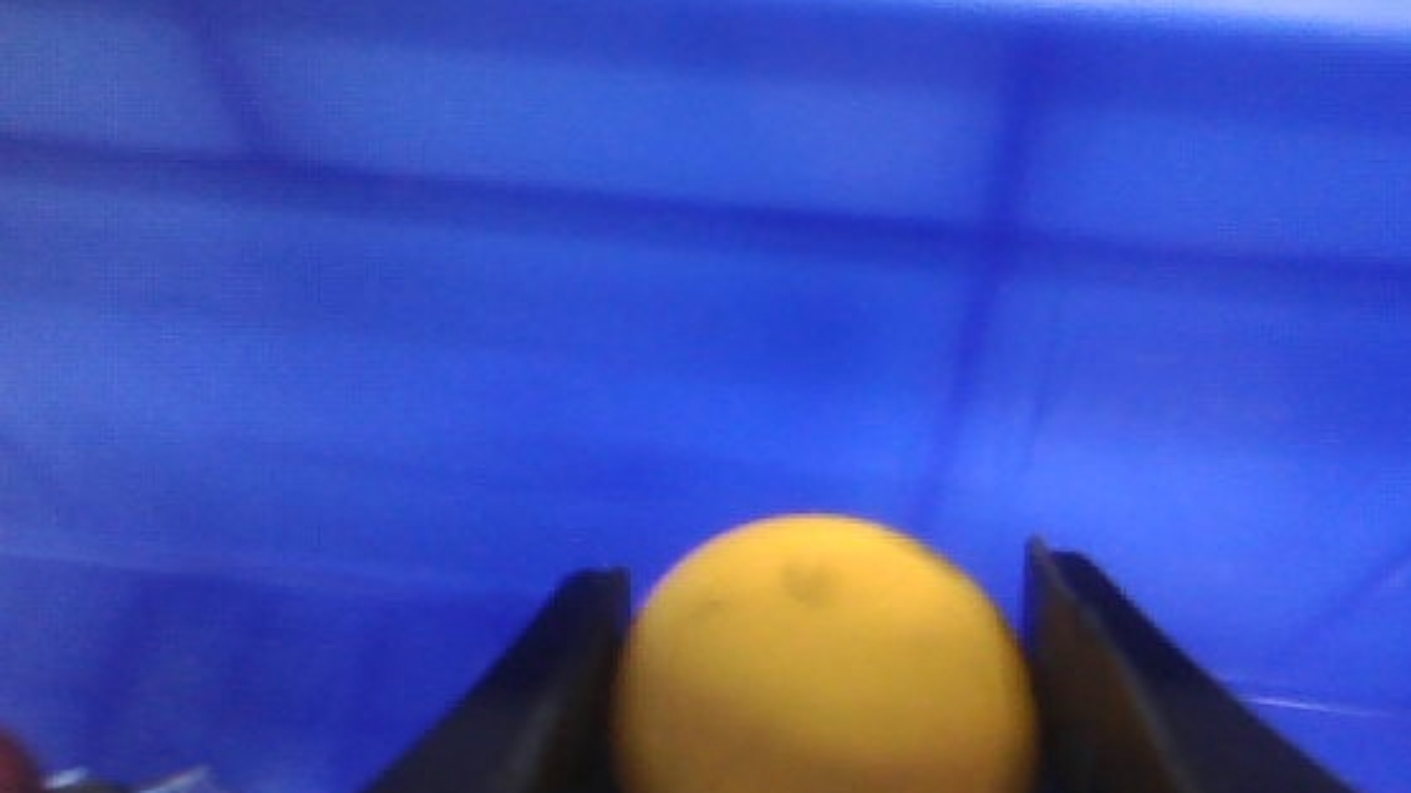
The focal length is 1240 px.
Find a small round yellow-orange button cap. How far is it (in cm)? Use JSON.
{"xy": [824, 718], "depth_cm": 9.5}
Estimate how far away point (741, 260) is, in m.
0.125
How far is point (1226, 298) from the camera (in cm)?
12.1
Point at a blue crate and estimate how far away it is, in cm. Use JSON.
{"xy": [497, 217], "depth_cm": 12.4}
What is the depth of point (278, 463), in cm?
18.0
